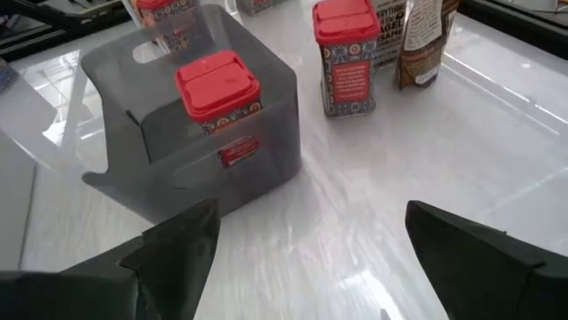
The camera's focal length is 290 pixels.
Q1. How far off is the spot at pixel (55, 188) from whoever took this picture?
[1] 179 mm [2] 455 mm [3] 286 mm
A1. [3]

Q2. What's the z-distance of the spot at pixel (85, 125) from the camera?
[1] 347 mm [2] 611 mm [3] 197 mm [4] 112 mm
A2. [1]

Q3. Find the difference in distance from the camera, the spot at pixel (143, 22) versus the spot at pixel (5, 209).
[1] 121 mm [2] 71 mm [3] 206 mm [4] 352 mm
A3. [1]

Q4. How far is it from the spot at pixel (5, 209) over to the spot at pixel (409, 254)?
[1] 325 mm [2] 160 mm
A4. [1]

Q5. How far is the spot at pixel (395, 253) from me, looking through this camera?
[1] 329 mm [2] 186 mm
A5. [2]

